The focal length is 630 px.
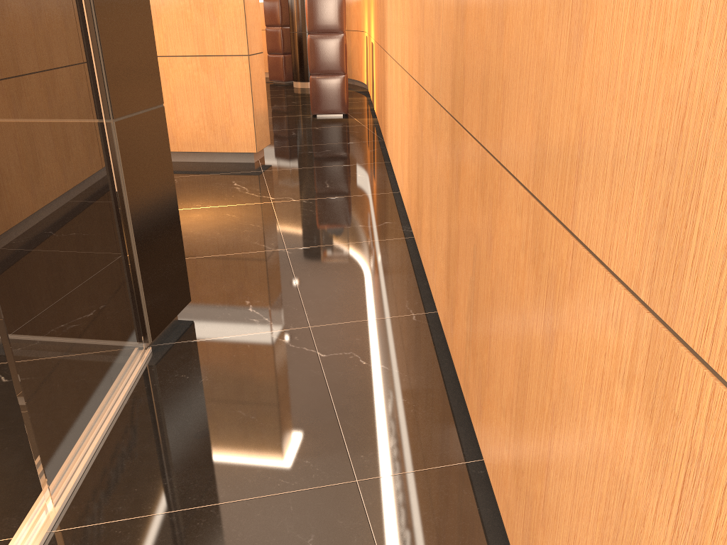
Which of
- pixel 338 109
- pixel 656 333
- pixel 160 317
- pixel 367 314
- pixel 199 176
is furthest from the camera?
pixel 338 109

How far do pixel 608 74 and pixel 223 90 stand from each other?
16.6 feet

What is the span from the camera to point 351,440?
79.3 inches

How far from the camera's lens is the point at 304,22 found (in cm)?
1082

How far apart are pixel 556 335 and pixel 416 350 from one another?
1.46m

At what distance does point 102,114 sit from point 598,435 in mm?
1923

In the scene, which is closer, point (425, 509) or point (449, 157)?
point (425, 509)

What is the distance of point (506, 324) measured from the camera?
1.45 m

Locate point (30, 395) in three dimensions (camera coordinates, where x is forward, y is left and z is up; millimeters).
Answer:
(1627, 861, -318)

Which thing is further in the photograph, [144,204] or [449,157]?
[144,204]

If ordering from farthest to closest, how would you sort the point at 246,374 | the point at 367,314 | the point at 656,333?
the point at 367,314, the point at 246,374, the point at 656,333

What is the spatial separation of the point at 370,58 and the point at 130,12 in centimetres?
671

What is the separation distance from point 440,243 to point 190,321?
1.18 metres

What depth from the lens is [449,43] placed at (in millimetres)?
2119

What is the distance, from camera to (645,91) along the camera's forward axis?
2.44 ft

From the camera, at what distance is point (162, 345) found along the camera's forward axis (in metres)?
2.62

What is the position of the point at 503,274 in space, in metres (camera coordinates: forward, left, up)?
(1.46, -0.33, 0.00)

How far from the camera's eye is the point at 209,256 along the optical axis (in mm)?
3561

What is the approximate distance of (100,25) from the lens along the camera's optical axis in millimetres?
2087

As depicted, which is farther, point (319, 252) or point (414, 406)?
point (319, 252)

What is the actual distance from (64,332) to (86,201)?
1.45 ft

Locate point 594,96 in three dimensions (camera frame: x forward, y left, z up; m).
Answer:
(0.90, -0.33, 0.25)

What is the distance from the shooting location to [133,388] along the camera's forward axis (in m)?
2.32
